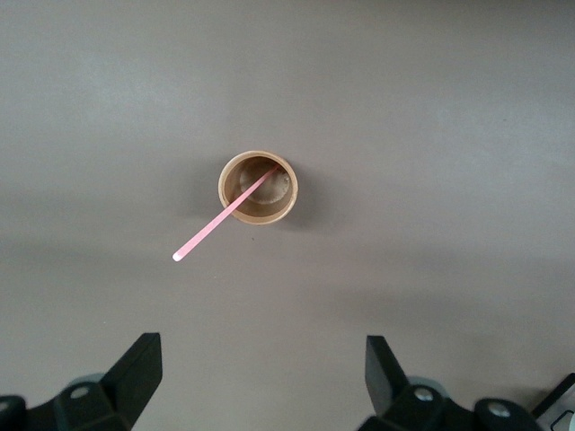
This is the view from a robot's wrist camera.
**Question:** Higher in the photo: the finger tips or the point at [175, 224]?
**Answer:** The point at [175, 224].

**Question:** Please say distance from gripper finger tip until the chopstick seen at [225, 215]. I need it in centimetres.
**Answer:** Around 18.6 cm.

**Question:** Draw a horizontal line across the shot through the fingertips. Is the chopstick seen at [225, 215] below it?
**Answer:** No.

